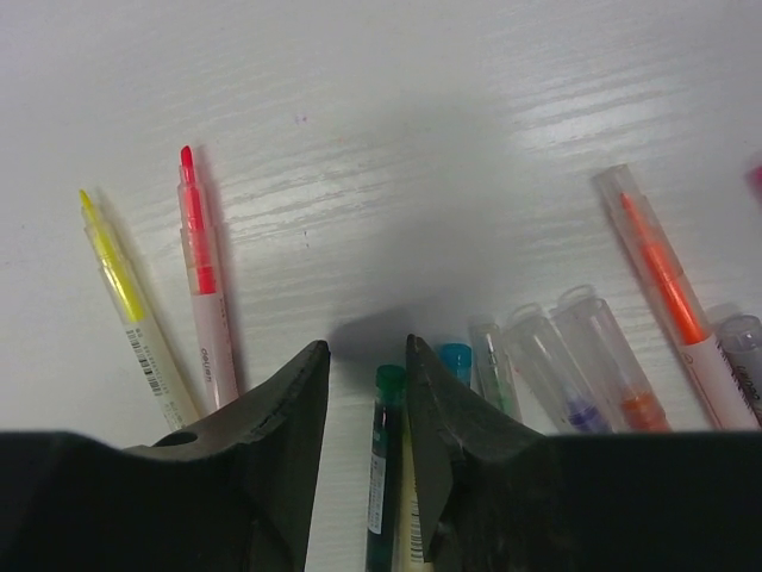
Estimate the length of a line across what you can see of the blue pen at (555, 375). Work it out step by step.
True span ≈ 1.5 cm
Edges: (532, 390), (575, 364)
Span in the image = sqrt((575 - 532)^2 + (390 - 364)^2) = 50 px
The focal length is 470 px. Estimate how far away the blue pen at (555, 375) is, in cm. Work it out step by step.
Distance from the camera = focal length * true span / span in the image = 470 * 1.5 / 50 = 14.1 cm
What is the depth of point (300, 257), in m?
0.146
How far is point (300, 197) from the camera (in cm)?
14.1
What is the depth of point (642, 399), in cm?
13.5
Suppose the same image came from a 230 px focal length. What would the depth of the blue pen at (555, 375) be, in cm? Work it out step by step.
Distance from the camera = focal length * true span / span in the image = 230 * 1.5 / 50 = 6.9 cm
